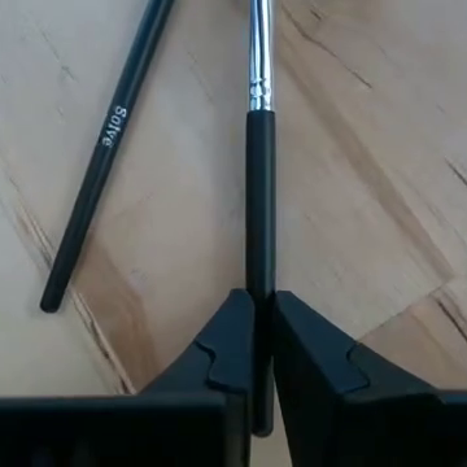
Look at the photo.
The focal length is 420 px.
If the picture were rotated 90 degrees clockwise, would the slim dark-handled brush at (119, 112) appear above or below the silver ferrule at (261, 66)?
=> above
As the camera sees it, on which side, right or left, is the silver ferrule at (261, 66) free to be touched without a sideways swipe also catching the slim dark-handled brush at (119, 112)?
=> right
